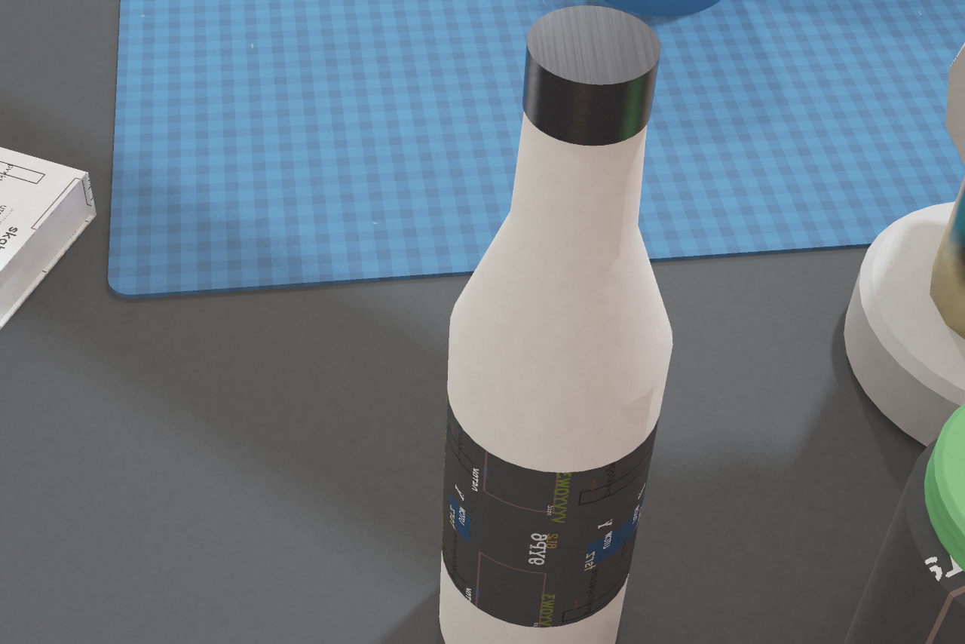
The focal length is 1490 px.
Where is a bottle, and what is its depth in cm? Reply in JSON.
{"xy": [558, 355], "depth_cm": 37.2}
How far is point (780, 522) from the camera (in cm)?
53.1
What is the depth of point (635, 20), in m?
0.341
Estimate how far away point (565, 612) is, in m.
0.446
